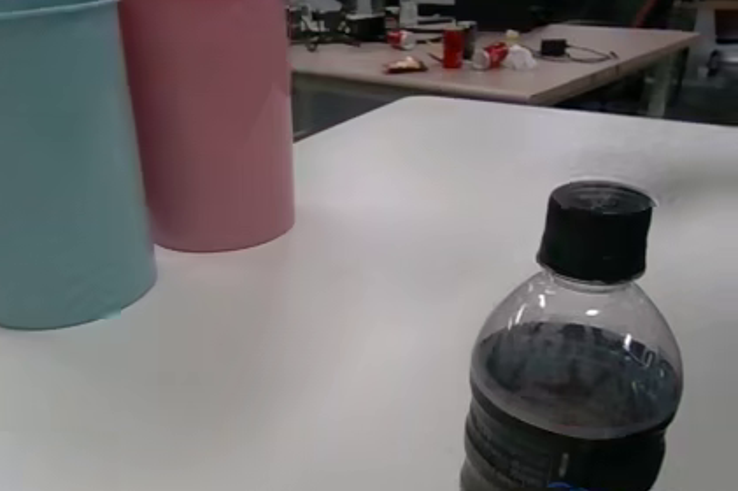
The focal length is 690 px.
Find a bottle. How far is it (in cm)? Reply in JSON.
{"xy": [570, 460], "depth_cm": 21.7}
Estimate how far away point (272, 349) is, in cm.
48.5
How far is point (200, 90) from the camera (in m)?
0.56
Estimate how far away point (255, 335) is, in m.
0.50
